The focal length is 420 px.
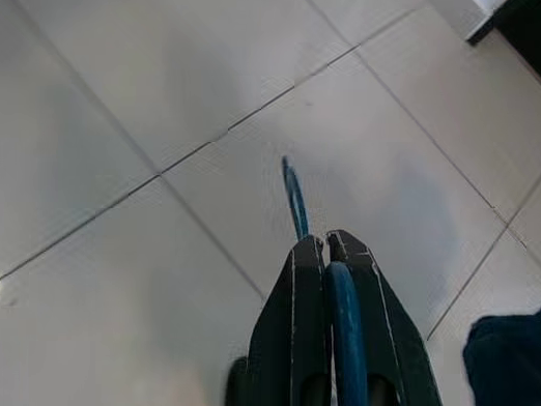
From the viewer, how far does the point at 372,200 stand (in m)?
0.856

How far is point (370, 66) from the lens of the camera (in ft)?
3.111

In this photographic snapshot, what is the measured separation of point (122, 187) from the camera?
2.377ft

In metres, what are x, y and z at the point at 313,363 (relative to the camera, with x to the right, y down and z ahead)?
(0.007, 0.027, 0.071)

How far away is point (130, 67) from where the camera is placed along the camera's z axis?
80.9cm

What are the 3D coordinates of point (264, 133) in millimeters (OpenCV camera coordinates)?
(-11, -138, 832)

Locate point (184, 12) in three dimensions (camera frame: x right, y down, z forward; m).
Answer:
(-0.174, -0.389, 0.860)

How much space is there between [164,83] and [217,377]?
0.535 meters

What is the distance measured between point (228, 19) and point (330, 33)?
23.2cm

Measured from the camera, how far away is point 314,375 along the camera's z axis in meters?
0.070

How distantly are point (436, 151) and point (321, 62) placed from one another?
0.330 meters

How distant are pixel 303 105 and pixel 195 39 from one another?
0.831ft

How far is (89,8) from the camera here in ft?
2.719

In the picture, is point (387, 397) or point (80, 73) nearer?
point (387, 397)

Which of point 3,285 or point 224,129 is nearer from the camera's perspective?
point 3,285

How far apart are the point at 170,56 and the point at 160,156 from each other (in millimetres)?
216

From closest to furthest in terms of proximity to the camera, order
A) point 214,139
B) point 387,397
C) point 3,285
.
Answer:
point 387,397 → point 3,285 → point 214,139

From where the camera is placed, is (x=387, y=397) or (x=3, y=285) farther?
(x=3, y=285)

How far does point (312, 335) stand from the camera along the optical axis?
0.245 ft

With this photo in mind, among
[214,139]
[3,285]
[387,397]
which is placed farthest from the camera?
[214,139]

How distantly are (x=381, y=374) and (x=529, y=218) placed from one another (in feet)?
3.521

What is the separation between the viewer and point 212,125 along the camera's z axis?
0.810 meters

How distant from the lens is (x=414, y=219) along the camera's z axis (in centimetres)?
87.0
